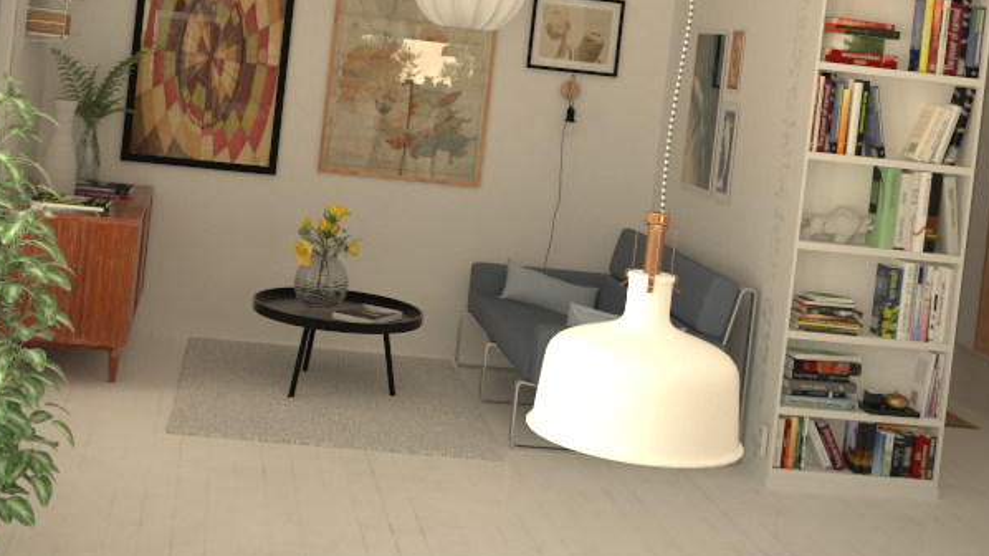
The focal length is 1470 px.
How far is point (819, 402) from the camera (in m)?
5.92
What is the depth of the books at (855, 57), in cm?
589.5
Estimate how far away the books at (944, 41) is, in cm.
594.5
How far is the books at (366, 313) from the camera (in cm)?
647.7
